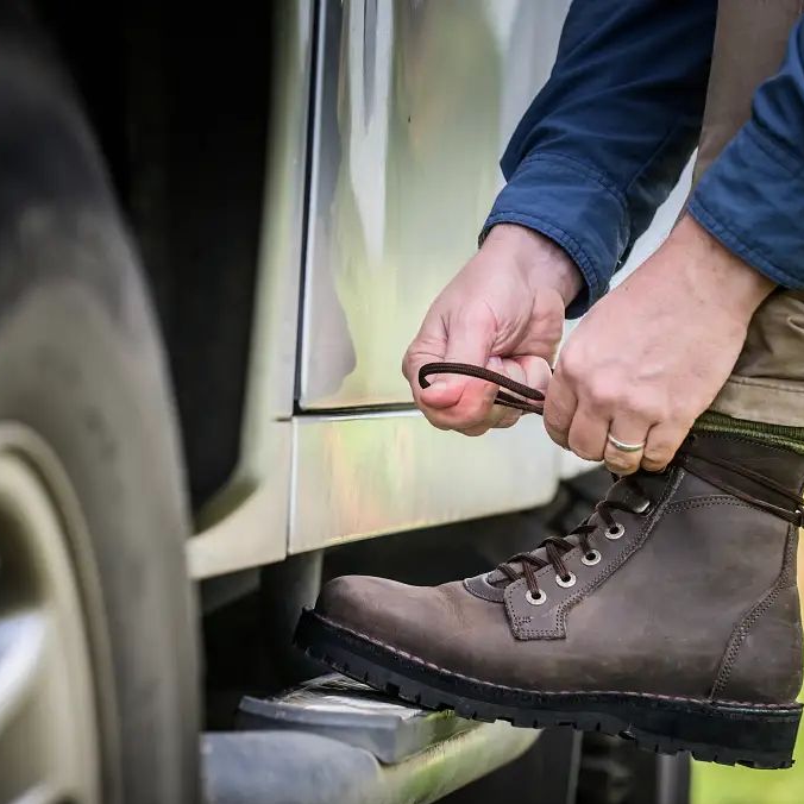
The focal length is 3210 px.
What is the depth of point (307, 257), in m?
1.819
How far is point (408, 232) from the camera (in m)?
2.010
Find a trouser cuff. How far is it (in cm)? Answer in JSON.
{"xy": [792, 402], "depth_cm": 187.4}
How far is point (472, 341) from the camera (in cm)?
192.7
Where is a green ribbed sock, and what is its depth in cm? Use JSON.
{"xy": [765, 433], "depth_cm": 189.3}
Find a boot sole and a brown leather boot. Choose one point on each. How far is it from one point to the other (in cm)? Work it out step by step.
Boot sole: at (564, 711), depth ≈ 192.1 cm
Brown leather boot: at (615, 616), depth ≈ 192.4 cm
Difference across the image ≈ 6.4 cm
Depth difference = 192.4 - 192.1 = 0.3 cm
Total distance = √(difference across the image² + depth difference²) = √(6.4² + 0.3²) = 6.4 cm
